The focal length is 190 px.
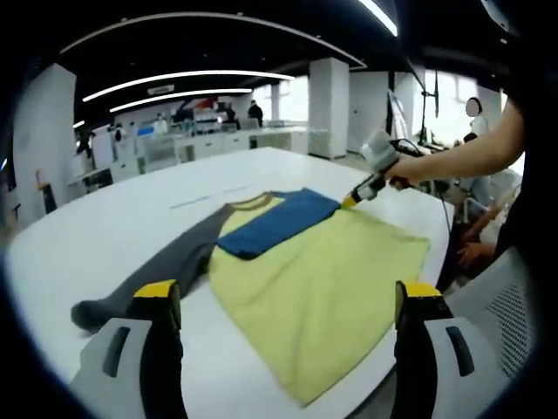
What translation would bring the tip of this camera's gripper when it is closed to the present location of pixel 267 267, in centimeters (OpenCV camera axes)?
(-2.8, 4.4, 14.6)

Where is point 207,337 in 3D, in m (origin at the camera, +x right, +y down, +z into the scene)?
(-0.093, 0.155, 0.161)

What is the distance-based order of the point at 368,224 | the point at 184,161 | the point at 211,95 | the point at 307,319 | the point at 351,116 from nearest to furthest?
the point at 307,319 → the point at 368,224 → the point at 184,161 → the point at 351,116 → the point at 211,95

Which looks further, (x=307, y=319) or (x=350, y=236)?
(x=350, y=236)

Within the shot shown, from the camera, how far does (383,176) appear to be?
353 mm

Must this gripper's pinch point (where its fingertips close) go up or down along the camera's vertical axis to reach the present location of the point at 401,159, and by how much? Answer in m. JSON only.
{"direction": "up", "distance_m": 0.149}

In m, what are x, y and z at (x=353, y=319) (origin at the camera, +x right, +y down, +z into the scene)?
(0.083, 0.141, 0.187)

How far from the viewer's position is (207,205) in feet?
1.538

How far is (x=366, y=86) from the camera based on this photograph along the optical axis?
4141 millimetres

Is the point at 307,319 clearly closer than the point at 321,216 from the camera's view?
Yes

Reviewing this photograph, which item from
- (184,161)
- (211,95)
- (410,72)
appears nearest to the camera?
(184,161)

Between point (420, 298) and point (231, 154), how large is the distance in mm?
1169

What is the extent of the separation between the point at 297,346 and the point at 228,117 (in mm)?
5434

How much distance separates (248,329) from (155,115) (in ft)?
23.083

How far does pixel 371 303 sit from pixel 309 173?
581 mm

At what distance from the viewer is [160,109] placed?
4611mm

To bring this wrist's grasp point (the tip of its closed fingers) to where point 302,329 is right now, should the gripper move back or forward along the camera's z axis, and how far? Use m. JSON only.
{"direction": "forward", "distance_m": 0.055}

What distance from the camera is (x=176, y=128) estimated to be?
499.9cm

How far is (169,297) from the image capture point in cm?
7.6

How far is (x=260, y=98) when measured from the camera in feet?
20.079

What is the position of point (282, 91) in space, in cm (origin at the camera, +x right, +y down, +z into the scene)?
(-14.3, -397.1, 558.3)

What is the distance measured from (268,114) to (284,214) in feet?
21.652

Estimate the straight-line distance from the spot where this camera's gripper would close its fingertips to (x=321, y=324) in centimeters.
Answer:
11.7

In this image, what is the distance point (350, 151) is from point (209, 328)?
550.4 centimetres

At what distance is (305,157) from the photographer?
3.237ft

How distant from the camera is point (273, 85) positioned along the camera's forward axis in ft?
18.755
